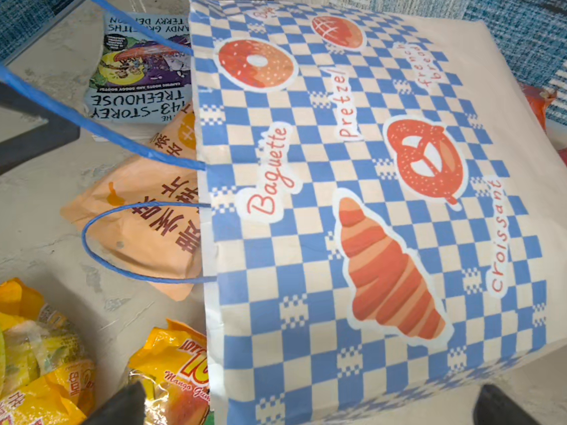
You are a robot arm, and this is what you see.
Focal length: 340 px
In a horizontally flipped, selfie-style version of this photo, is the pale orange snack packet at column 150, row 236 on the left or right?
right

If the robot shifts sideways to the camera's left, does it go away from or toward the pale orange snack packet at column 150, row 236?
toward

